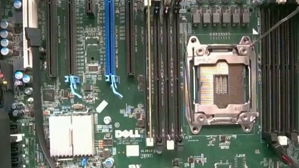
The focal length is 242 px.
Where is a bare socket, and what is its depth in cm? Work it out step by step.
Location: (220, 84)
Opposite edges: (220, 44), (222, 124)
Apparent span = sqrt((222 - 220)^2 + (124 - 44)^2) = 80 px
Physical span ≈ 8.5 cm
Depth = focal length * physical span / apparent span = 242 * 8.5 / 80 = 25.7 cm
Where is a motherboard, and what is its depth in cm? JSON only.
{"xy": [130, 79], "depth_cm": 25.8}
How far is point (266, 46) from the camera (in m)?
0.256
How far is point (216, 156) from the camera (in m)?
0.261
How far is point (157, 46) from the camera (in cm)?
25.4
